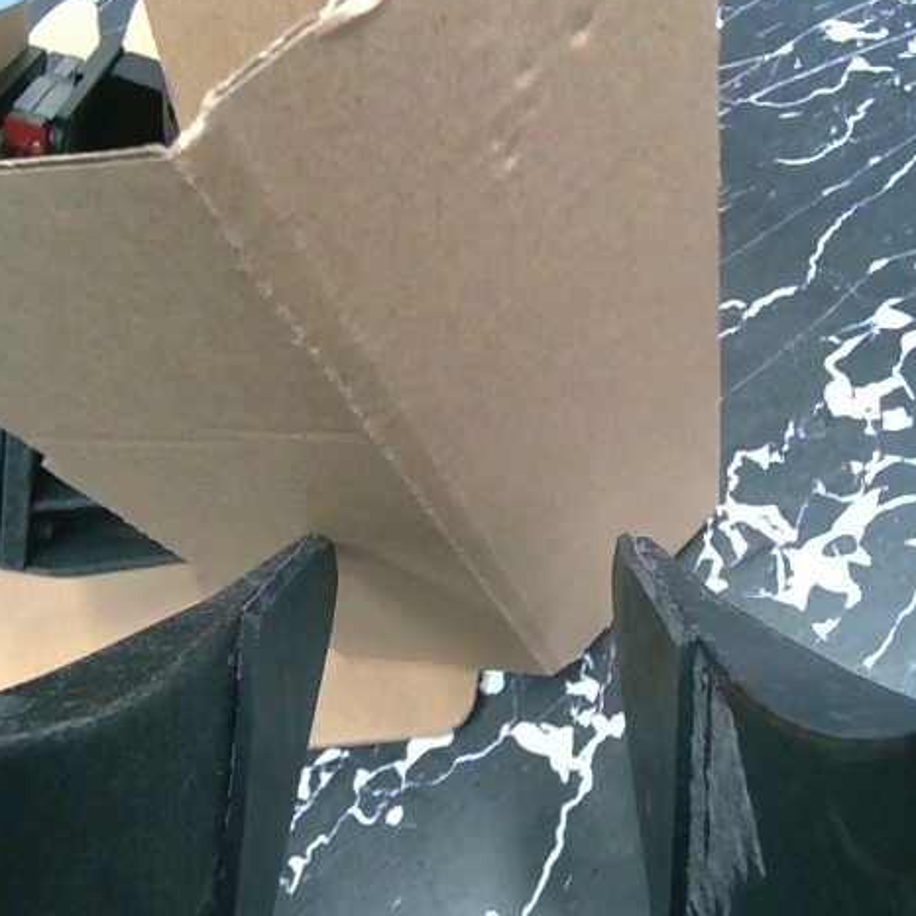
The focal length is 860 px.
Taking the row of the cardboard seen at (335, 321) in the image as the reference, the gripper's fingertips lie below it.
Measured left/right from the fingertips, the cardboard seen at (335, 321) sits 12 mm to the left.
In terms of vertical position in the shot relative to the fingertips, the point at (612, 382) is further up.
